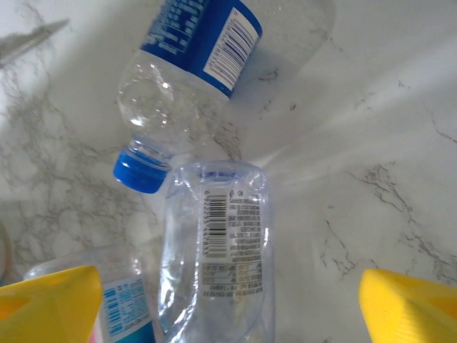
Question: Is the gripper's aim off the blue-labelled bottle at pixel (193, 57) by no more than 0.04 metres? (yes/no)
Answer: no

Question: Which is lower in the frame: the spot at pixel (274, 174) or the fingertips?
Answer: the fingertips

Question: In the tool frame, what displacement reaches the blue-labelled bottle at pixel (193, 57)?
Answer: left by 0.018 metres, up by 0.066 metres, forward by 0.076 metres

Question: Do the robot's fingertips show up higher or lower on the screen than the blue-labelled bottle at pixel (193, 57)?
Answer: lower

